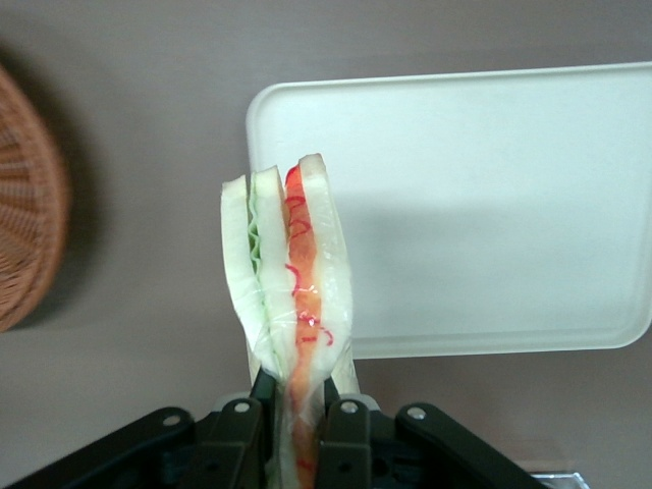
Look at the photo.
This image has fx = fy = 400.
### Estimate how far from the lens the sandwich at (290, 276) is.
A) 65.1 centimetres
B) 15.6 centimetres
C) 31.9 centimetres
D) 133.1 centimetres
B

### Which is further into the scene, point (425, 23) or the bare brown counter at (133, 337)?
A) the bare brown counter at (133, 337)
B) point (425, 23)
A

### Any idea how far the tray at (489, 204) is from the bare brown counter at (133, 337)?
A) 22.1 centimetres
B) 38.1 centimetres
B

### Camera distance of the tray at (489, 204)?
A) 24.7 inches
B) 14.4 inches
B

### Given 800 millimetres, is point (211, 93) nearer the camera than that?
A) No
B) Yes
B

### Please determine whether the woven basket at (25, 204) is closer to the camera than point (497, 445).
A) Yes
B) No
A

